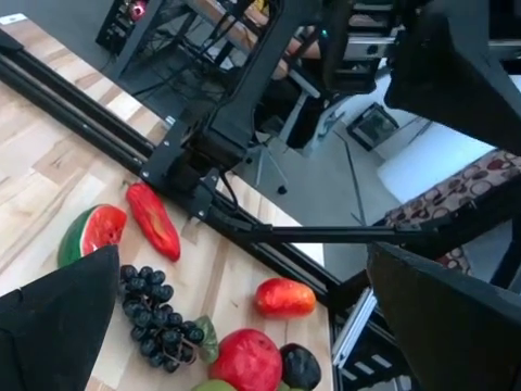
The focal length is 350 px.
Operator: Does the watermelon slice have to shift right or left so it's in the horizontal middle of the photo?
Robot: Right
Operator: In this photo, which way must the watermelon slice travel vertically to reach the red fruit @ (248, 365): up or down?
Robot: Down
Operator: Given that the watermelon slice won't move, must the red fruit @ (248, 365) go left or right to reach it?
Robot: Left
